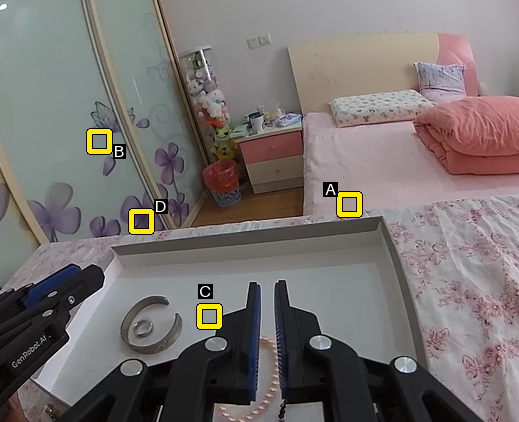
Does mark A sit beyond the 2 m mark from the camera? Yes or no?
no
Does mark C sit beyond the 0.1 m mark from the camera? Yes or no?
yes
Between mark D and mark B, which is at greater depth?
mark D
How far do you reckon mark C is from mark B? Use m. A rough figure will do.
1.31
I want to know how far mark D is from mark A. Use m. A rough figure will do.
1.14
